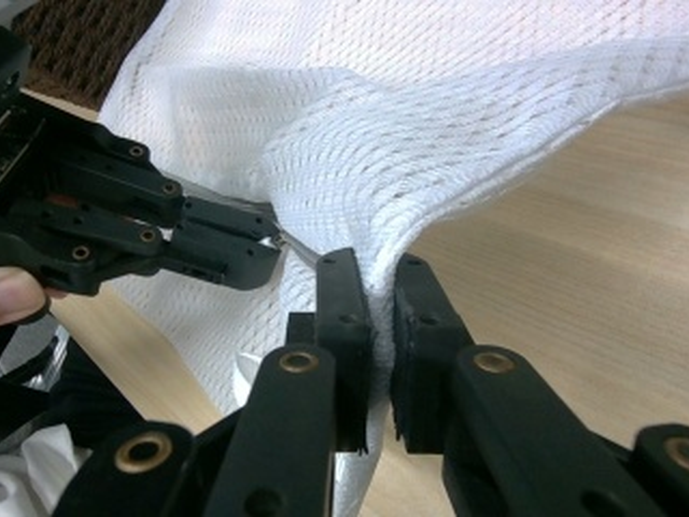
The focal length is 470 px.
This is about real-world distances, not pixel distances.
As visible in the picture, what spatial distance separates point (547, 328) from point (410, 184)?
0.09 metres

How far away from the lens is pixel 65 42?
0.33 metres

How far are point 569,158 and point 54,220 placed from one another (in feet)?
0.61

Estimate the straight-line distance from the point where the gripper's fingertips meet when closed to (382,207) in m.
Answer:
0.02

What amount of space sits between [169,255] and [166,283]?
10.9cm

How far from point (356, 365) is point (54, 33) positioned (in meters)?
0.36

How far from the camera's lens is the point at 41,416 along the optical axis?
398 mm

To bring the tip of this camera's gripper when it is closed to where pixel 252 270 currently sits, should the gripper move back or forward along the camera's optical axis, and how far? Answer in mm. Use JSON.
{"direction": "forward", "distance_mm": 67}

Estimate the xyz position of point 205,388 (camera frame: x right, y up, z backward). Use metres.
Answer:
(-0.073, -0.069, -0.244)

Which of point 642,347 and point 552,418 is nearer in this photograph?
point 552,418

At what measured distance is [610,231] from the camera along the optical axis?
0.550ft

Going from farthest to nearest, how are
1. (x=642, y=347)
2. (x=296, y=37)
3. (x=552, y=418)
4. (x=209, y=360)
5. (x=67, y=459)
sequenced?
1. (x=67, y=459)
2. (x=296, y=37)
3. (x=209, y=360)
4. (x=642, y=347)
5. (x=552, y=418)

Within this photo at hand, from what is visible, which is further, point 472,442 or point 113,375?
point 113,375

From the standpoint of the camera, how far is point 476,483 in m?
0.07

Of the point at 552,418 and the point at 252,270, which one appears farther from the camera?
the point at 252,270

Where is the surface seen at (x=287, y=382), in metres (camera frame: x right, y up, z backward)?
(-0.008, -0.017, -0.066)

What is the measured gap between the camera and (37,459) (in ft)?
1.09

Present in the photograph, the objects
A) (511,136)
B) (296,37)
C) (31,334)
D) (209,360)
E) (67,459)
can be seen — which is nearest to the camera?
(511,136)

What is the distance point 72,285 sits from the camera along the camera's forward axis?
153 millimetres

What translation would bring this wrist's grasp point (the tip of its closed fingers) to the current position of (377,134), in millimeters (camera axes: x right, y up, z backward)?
(6, 46, -37)

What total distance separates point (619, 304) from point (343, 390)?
0.411 feet

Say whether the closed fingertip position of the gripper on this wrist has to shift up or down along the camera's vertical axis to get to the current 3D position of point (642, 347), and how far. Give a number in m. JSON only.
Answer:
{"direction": "down", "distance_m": 0.023}

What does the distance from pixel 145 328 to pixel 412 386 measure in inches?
9.73

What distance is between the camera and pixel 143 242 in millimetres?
157

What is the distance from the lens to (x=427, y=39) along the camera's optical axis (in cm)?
22.5

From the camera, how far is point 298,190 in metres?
0.17

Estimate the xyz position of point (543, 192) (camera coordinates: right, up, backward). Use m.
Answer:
(0.076, 0.025, -0.182)
